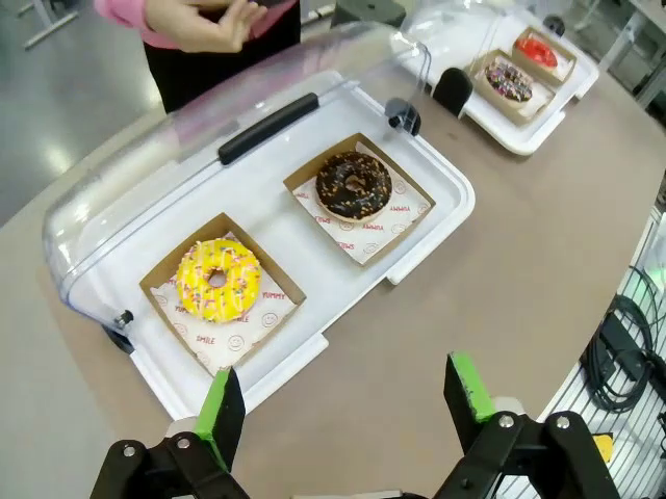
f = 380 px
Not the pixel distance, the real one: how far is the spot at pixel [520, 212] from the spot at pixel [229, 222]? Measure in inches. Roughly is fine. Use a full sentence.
The 3D distance between the spot at pixel [520, 212] and the spot at pixel [229, 222] comes to 16 inches.
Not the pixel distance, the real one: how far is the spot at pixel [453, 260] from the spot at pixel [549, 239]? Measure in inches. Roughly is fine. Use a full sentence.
The 3D distance between the spot at pixel [453, 260] and the spot at pixel [549, 239] comes to 7 inches.
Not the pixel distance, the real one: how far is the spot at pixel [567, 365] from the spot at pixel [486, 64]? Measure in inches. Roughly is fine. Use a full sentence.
The 3D distance between the spot at pixel [567, 365] and the spot at pixel [486, 64] comes to 20 inches.
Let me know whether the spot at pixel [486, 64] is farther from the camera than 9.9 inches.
Yep
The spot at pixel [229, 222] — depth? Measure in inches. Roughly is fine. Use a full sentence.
Along the camera's viewing axis, the spot at pixel [229, 222] is 17 inches out.
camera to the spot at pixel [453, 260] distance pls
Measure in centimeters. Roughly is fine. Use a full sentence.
Measured from the camera, the spot at pixel [453, 260] is 46 centimeters away.
